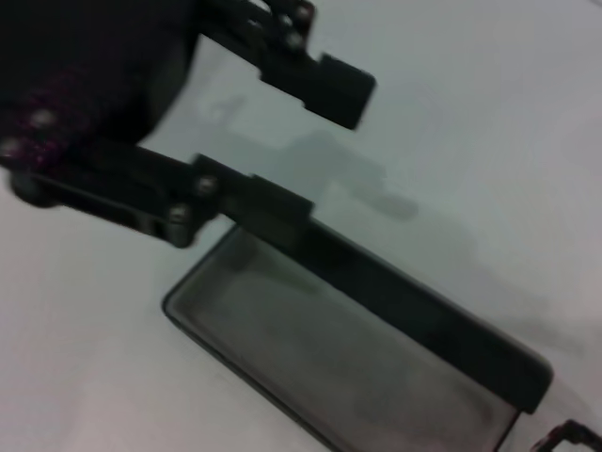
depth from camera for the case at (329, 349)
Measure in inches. 10.3 inches.
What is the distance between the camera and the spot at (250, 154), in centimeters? 32.2 centimeters.
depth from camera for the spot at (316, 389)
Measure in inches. 9.9 inches.
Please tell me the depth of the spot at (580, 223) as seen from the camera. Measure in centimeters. 28.7 centimeters.
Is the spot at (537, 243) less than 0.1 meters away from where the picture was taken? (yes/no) No.
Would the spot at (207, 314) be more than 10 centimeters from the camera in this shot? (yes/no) Yes.
